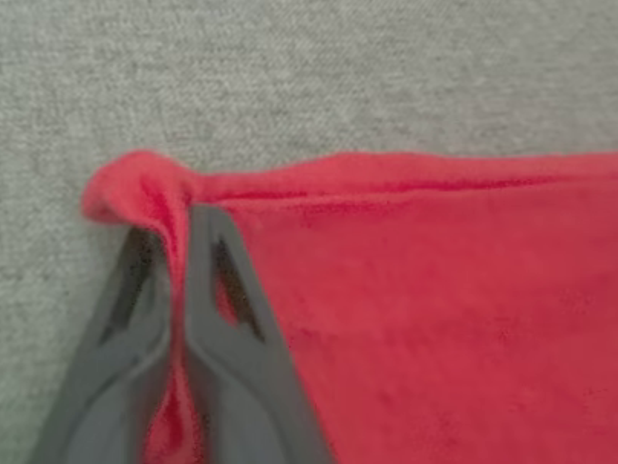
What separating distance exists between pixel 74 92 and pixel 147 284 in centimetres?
4.2

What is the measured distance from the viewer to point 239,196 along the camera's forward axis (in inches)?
4.47

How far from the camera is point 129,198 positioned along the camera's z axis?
99 mm

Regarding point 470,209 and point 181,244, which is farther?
point 470,209

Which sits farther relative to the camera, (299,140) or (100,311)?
(299,140)

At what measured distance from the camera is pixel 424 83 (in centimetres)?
14.3

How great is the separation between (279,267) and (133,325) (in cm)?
3.0

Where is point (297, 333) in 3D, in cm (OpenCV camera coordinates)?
(-0.2, 1.4, 10.4)

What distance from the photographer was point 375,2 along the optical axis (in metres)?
0.153

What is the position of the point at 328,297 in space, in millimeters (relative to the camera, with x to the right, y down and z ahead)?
(2, 9, 108)

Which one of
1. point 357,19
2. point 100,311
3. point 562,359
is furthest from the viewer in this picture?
point 357,19

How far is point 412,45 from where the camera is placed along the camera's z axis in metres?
0.149

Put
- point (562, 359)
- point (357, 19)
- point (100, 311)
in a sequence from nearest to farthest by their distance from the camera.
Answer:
point (100, 311) < point (562, 359) < point (357, 19)

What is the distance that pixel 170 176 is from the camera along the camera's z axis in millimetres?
105

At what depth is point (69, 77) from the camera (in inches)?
4.60

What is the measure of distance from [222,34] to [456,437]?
7.8 cm

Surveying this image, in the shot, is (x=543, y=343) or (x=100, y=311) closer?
(x=100, y=311)

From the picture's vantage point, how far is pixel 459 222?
0.408 ft

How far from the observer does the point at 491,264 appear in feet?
0.399

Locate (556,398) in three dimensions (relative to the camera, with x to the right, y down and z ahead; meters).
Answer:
(0.034, 0.023, 0.111)

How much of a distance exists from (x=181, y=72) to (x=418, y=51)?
49 mm

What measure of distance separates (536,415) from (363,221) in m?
0.036
